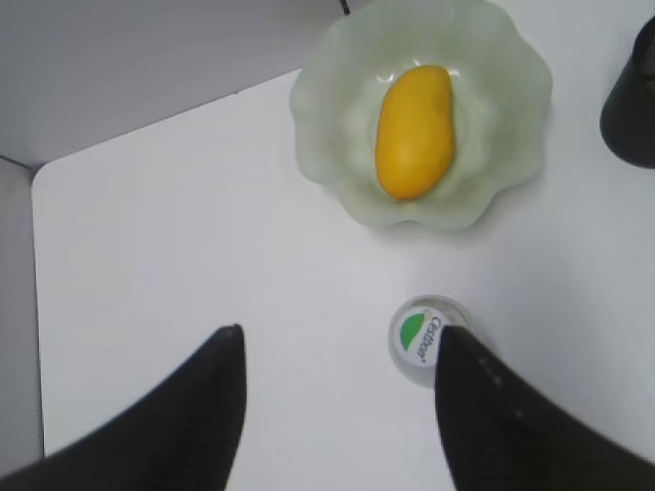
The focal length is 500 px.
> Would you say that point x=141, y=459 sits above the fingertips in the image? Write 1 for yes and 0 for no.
0.
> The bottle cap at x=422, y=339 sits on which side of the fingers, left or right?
Right, as far as I can tell.
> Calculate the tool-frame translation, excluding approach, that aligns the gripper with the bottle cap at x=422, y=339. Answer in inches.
To center the bottle cap at x=422, y=339 on the tool axis, the gripper moves 1.8 in to the right and 3.0 in down.
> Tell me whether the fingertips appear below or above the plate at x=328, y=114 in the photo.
In the photo, the fingertips are below the plate at x=328, y=114.
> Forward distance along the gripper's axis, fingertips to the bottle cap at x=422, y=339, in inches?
4.9 in ahead.
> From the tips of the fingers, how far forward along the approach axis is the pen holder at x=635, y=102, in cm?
Estimated 26.1 cm.
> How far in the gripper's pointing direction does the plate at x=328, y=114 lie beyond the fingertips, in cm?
Still 36.8 cm.
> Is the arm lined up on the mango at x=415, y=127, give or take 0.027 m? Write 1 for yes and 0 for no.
0
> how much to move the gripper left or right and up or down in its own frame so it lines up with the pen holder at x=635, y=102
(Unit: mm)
Move the gripper 209 mm to the right and 28 mm up.
